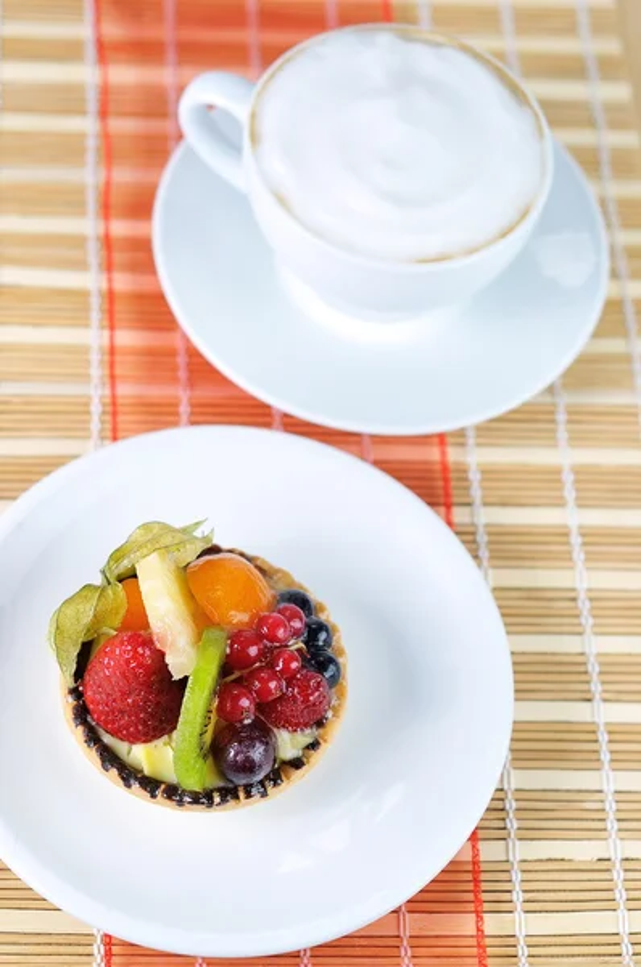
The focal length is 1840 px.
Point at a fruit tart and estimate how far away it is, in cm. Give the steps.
Pixel: (198, 672)
Edges: (73, 595), (321, 750)
Span in pixels = sqrt((321 - 73)^2 + (750 - 595)^2) = 292 px
True span ≈ 8.7 cm
Distance from the camera = focal length * true span / span in pixels = 1840 * 8.7 / 292 = 54.8 cm
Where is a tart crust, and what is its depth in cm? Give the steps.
Pixel: (223, 793)
Edges: (107, 777), (345, 674)
Span in pixels = sqrt((345 - 107)^2 + (777 - 674)^2) = 259 px
True span ≈ 7.8 cm
Distance from the camera = focal length * true span / span in pixels = 1840 * 7.8 / 259 = 55.4 cm
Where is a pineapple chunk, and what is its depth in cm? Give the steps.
Pixel: (169, 611)
Edges: (155, 553), (187, 674)
Span in pixels = sqrt((187 - 155)^2 + (674 - 553)^2) = 125 px
True span ≈ 3.7 cm
Distance from the camera = focal length * true span / span in pixels = 1840 * 3.7 / 125 = 54.5 cm
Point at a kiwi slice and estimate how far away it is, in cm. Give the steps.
Pixel: (198, 713)
Edges: (187, 788), (213, 629)
Span in pixels = sqrt((213 - 187)^2 + (788 - 629)^2) = 161 px
True span ≈ 4.7 cm
Distance from the camera = focal length * true span / span in pixels = 1840 * 4.7 / 161 = 53.7 cm
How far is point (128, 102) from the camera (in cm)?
71.1
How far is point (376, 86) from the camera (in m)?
0.606
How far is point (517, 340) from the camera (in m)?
0.635
